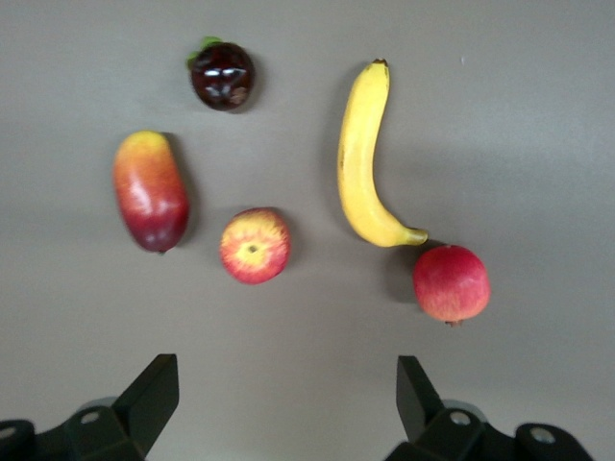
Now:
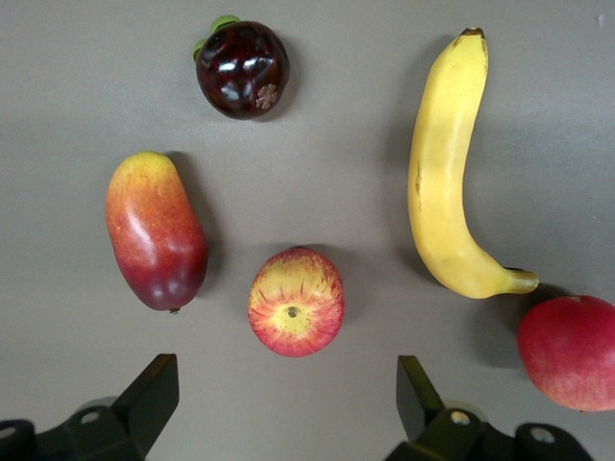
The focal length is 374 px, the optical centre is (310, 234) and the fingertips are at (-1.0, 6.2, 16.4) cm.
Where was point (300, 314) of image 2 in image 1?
[258, 250]
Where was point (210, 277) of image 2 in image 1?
[191, 229]
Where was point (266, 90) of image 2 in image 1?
[239, 91]
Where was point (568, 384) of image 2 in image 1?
[437, 300]
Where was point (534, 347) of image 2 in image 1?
[419, 277]
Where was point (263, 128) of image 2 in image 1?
[235, 118]
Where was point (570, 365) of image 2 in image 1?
[438, 286]
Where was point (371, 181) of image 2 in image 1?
[312, 161]
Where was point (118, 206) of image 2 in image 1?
[124, 168]
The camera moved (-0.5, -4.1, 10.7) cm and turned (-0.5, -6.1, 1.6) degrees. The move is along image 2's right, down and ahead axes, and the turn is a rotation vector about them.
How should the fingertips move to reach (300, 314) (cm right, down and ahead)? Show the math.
Match in image 1: (258, 250)
Lens distortion: small
Without the rotation = (258, 250) rotated by (0.5, 6.1, -1.6) degrees = (299, 247)
Parallax in y = 247 − 314 = -67 px
Pixels from centre = 247 − 234 = 13 px
Depth = (focal length × move down − pixels from centre × move ahead) ÷ parallax = (374 × (-4.1) − 13 × 10.7) ÷ (-67) = (-1533.4 − 139.1) ÷ (-67) = -1672.5 ÷ (-67) = 25.0 cm
Right of the camera = (x − centre x) × depth ÷ focal length = (300 − 310) × 25.0 ÷ 374 = -0.7 cm
Down from the camera = (y − centre y) × depth ÷ focal length = (314 − 234) × 25.0 ÷ 374 = 5.3 cm
From the fingertips = (right, down, depth) − fingertips = (-0.7, 5.3, 25.0) − (-1.0, 6.2, 16.4) = (0.3, -0.9, 8.6) cm
Between the fingers? no
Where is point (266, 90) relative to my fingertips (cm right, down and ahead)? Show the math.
Match in image 1: (239, 91)
Lens distortion: small
Without the rotation = (239, 91) rotated by (0.5, 6.1, -1.6) degrees = (275, 91)
Parallax in x = 275 − 266 = 9 px, too small to triangulate
Depth by eye ≈ 23.4 cm
Right of the camera = (x − centre x) × depth ÷ focal length = (266 − 310) × 23.4 ÷ 374 = -2.8 cm
Down from the camera = (y − centre y) × depth ÷ focal length = (90 − 234) × 23.4 ÷ 374 = -9.0 cm
From the fingertips = (right, down, depth) − fingertips = (-2.8, -9.0, 23.4) − (-1.0, 6.2, 16.4) = (-1.8, -15.2, 7.0) cm
Between the fingers? no
